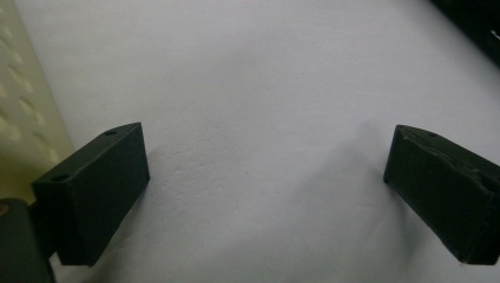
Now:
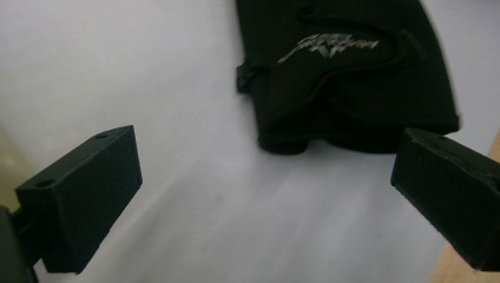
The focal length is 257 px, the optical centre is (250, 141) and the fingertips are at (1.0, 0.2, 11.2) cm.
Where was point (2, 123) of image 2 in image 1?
[58, 102]
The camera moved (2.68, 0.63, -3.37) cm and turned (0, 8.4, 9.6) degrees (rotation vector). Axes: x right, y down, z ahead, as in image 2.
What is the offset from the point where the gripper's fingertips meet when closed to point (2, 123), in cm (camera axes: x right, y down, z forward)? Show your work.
Same point in image 1: (58, 102)
Lens distortion: small
Corrected for the turn = (58, 102) rotated by (0, -8.4, -9.6) degrees = (-13, 137)
Parallax in x = -13 - 2 = -15 px
Pixels from centre = -13 - 250 = -263 px
Depth = (focal length * move right - pixels from centre * move ahead) / parallax = (257 * 2.68 - (-263) * (-3.37)) / (-15) = (688.76 - 886.31) / (-15) = -197.55 / (-15) = 13.2 cm
Right of the camera = (x - centre x) * depth / focal length = (2 - 250) * 13.2 / 257 = -12.7 cm
Down from the camera = (y - centre y) * depth / focal length = (123 - 141) * 13.2 / 257 = -0.9 cm
From the fingertips = (right, down, depth) - fingertips = (-12.7, -0.9, 13.2) - (1.0, 0.2, 11.2) = (-13.7, -1.1, 2.0) cm
Would closing now pinch that exact spot? no
